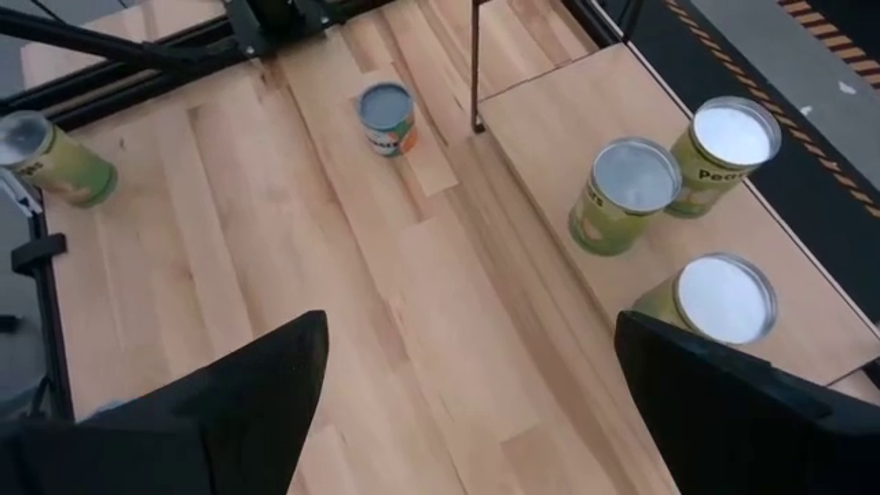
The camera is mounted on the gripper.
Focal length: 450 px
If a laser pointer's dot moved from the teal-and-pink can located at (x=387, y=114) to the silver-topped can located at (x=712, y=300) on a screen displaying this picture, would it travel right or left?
Right
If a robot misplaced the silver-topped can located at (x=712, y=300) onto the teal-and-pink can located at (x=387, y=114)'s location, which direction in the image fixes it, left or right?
Right
